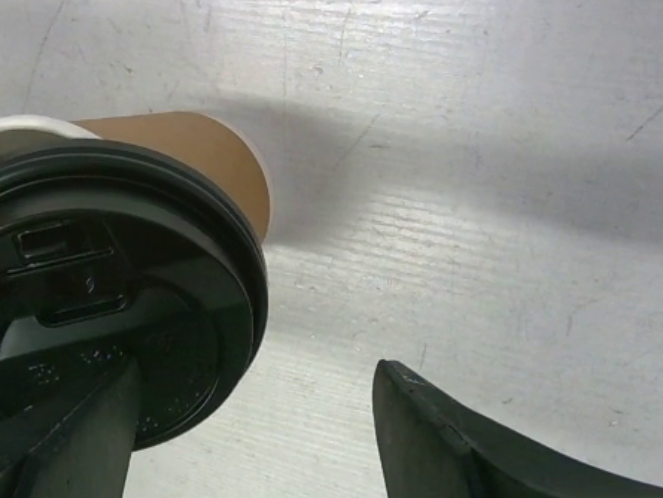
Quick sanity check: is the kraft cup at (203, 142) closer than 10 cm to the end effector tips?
Yes.
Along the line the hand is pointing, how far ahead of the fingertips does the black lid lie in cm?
0.7 cm.
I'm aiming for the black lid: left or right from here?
Left.
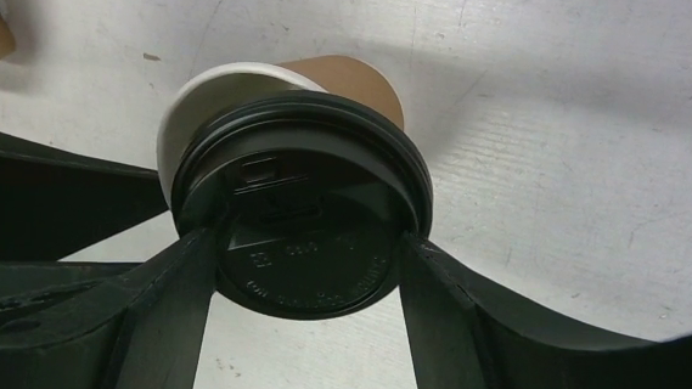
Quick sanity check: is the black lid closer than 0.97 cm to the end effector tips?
No.
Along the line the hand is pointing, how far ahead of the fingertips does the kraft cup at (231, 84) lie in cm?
4.3 cm.
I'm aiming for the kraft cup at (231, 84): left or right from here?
Left.
